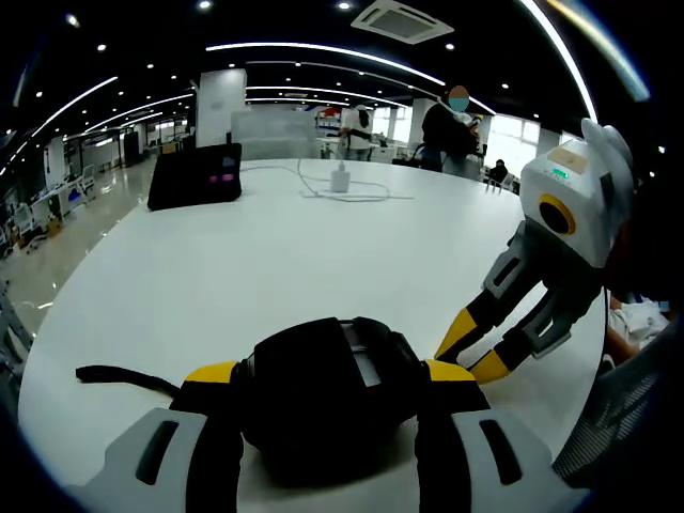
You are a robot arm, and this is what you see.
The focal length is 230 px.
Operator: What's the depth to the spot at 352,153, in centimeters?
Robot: about 274.3 centimeters
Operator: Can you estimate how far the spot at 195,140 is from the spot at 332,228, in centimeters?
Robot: about 507.4 centimeters
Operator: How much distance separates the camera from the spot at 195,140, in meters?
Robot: about 3.629 meters
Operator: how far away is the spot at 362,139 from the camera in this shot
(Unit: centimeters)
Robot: about 257.5 centimeters
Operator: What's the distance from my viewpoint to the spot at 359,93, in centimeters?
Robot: about 511.7 centimeters
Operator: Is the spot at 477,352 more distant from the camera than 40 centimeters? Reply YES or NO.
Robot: NO
